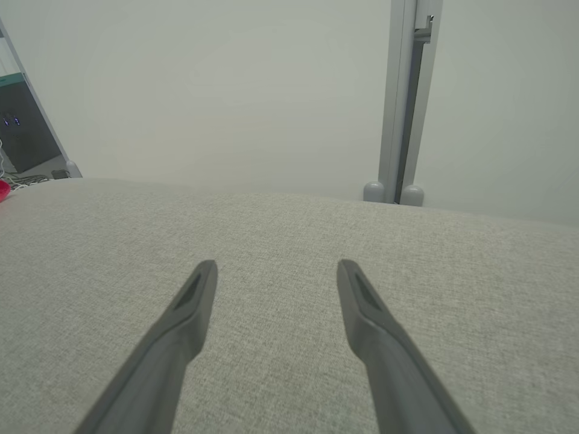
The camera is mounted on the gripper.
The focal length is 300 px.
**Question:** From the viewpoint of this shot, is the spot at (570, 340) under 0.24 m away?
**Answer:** yes

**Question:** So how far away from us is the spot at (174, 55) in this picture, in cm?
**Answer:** 62.7 cm

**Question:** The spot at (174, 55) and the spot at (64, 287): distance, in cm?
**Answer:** 58.1 cm

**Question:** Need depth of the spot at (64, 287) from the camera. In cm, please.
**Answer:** 19.9 cm

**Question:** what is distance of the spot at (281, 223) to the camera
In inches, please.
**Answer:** 10.3 in

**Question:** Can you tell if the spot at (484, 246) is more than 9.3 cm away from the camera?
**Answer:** yes

